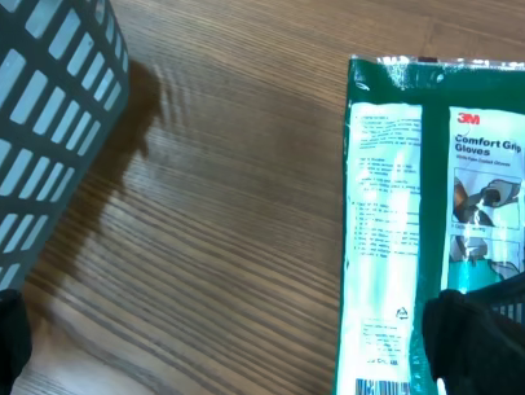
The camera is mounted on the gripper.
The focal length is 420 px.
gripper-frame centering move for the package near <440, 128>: Right by 15.3 cm / down by 3.9 cm
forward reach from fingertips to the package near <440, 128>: 21.7 cm
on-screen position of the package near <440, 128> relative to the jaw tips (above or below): Above
